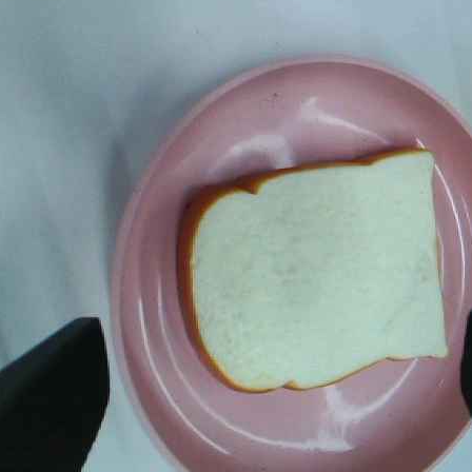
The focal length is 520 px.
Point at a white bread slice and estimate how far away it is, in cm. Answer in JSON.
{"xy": [309, 267], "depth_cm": 23.2}
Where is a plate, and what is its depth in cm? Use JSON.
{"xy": [372, 430], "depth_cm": 27.4}
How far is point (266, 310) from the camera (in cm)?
22.6
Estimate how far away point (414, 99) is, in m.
0.252
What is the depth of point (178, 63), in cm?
23.2
